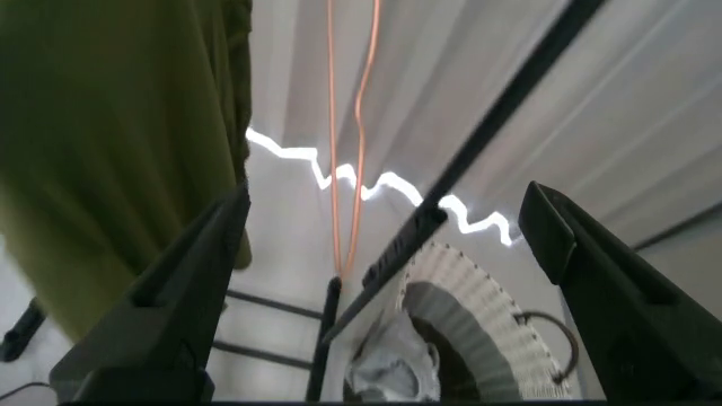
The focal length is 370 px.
how far apart the surface at (x=267, y=58) and the surface at (x=469, y=23)
22.4 in
whats closer to the camera the surface at (x=475, y=74) or the surface at (x=501, y=195)
the surface at (x=475, y=74)
Which is nearer to us in this shot, the surface at (x=613, y=177) or the surface at (x=452, y=238)?
the surface at (x=613, y=177)
Who is nearer to the camera, the surface at (x=343, y=137) or the surface at (x=469, y=23)?
the surface at (x=469, y=23)
